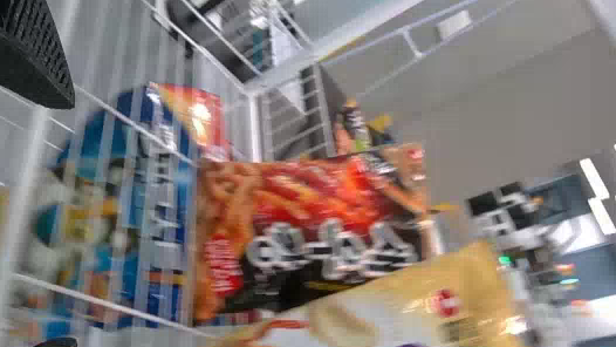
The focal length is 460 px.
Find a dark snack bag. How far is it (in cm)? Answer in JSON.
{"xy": [291, 232], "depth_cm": 36.1}
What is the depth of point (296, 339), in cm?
30.7
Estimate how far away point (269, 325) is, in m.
0.327
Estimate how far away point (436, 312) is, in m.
0.285
